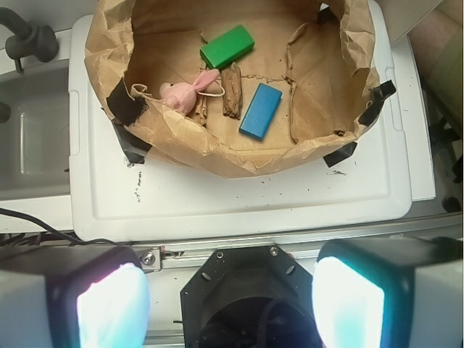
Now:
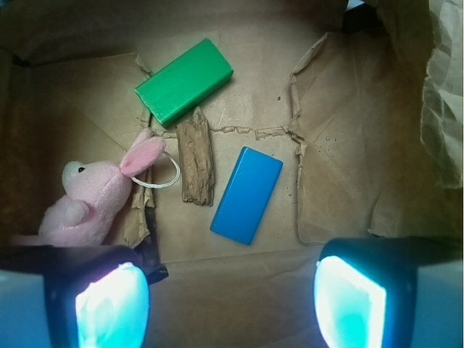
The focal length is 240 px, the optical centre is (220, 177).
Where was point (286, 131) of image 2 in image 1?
[284, 78]
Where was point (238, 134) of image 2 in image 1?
[256, 79]
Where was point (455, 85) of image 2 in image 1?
[352, 27]
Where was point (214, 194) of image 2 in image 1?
[241, 112]
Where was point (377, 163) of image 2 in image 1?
[338, 96]
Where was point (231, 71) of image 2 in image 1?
[253, 42]
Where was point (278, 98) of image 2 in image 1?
[280, 60]
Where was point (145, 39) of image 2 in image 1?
[204, 24]
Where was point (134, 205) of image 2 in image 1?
[196, 111]
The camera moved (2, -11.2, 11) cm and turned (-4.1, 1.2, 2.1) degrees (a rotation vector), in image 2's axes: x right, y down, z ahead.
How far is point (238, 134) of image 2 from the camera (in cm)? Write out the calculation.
In image 1: (256, 79)
Lens distortion: small
Without the rotation = (256, 79) rotated by (4.1, -1.2, -2.1) degrees = (248, 57)
Disparity in y = 57 − 134 = -77 px
Pixels from centre = 57 − 177 = -120 px
Depth = (focal length × move down − pixels from centre × move ahead) ÷ disparity = (240 × (-11.2) − (-120) × 11) ÷ (-77) = (-2688 − (-1320)) ÷ (-77) = -1368 ÷ (-77) = 17.8 cm
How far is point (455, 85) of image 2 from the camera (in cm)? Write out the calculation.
In image 1: (352, 27)
Lens distortion: too large to triangulate
Estimated depth ≈ 7.4 cm
